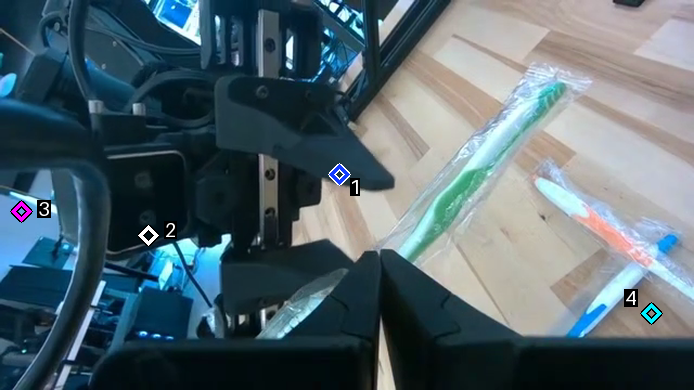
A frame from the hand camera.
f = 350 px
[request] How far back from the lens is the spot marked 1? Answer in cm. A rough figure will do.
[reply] About 12 cm.
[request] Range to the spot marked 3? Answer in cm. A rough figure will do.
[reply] About 399 cm.
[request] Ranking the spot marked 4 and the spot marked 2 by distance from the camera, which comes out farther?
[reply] The spot marked 4.
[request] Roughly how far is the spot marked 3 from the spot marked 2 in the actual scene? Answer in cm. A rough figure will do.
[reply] About 531 cm.
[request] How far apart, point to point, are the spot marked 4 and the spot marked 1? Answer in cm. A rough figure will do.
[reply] About 22 cm.
